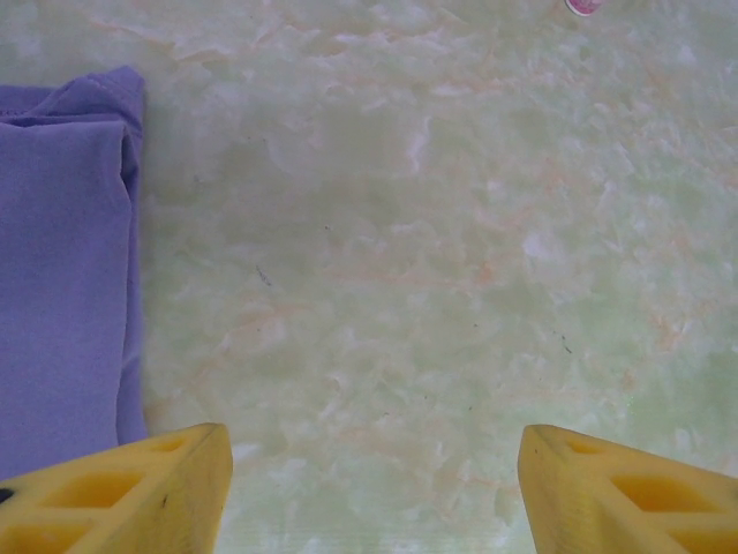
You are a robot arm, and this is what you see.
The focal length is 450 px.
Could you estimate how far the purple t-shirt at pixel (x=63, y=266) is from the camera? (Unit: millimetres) 182 millimetres.
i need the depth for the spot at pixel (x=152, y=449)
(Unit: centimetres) It's 7.8 centimetres away.
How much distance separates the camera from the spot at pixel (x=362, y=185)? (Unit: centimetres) Roughly 26.5 centimetres.
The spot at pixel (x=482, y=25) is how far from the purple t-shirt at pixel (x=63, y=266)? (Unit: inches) About 11.8 inches.
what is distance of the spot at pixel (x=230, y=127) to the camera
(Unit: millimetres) Maybe 247 millimetres.
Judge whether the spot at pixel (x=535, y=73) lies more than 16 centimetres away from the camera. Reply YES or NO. YES
